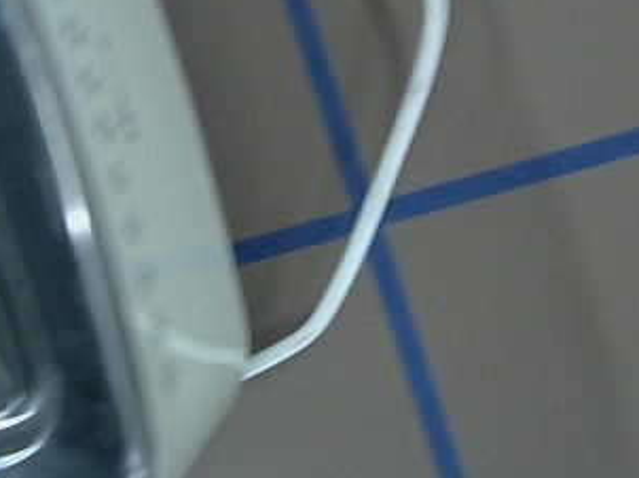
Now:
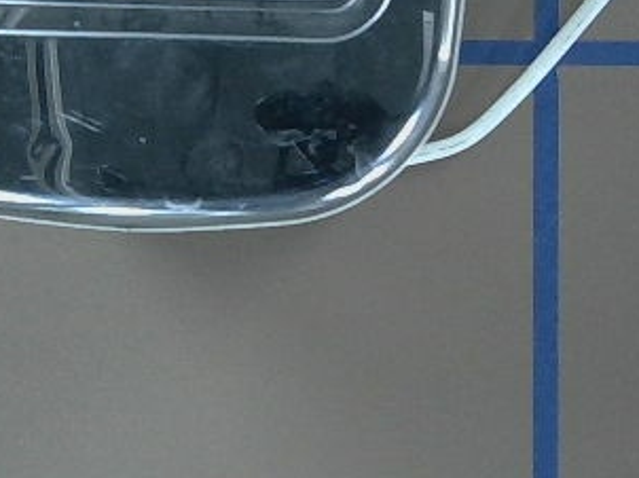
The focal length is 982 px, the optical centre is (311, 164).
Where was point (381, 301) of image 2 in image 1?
out of view
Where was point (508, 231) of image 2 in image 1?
[384, 399]
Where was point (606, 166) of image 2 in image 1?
[457, 309]
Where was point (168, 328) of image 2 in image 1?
out of view
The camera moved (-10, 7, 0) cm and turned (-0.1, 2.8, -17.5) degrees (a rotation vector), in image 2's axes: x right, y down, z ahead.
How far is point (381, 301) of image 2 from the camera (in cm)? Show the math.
Same point in image 1: out of view, so can't triangulate
Estimated depth ≈ 40.2 cm
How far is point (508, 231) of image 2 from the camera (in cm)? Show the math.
Same point in image 1: (384, 399)
Lens distortion: small
With the camera's turn undone = (384, 399) rotated by (0.1, -2.8, 17.5) degrees = (263, 401)
Shift in x = 263 - 508 = -245 px
Pixels from centre = 263 - 311 = -48 px
Depth = (focal length * move right - pixels from centre * move ahead) / shift = (982 * (-10) - (-48) * 0) / (-245) = (-9820 - 0) / (-245) = -9820 / (-245) = 40.1 cm
